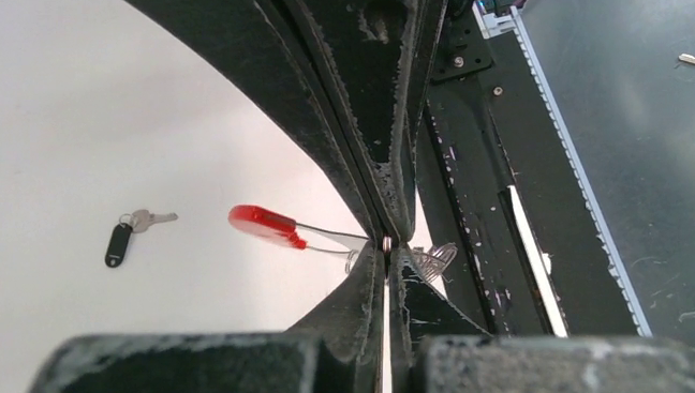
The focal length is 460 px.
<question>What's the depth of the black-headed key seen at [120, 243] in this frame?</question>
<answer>That's 51.4 centimeters.</answer>
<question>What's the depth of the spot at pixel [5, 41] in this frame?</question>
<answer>That's 65.1 centimeters.</answer>
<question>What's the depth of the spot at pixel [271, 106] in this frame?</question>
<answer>That's 9.3 centimeters.</answer>
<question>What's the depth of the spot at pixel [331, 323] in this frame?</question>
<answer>That's 8.3 centimeters.</answer>
